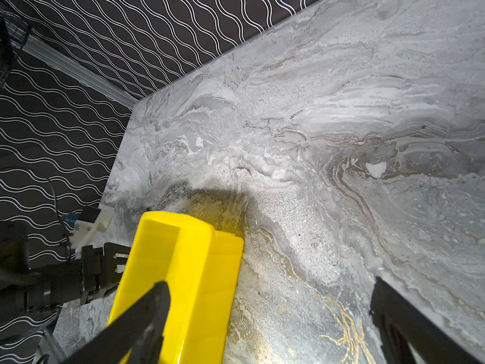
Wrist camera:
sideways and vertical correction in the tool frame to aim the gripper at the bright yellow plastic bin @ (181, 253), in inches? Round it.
left by 6 inches and down by 7 inches

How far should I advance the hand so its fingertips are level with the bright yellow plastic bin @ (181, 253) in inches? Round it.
~8 inches

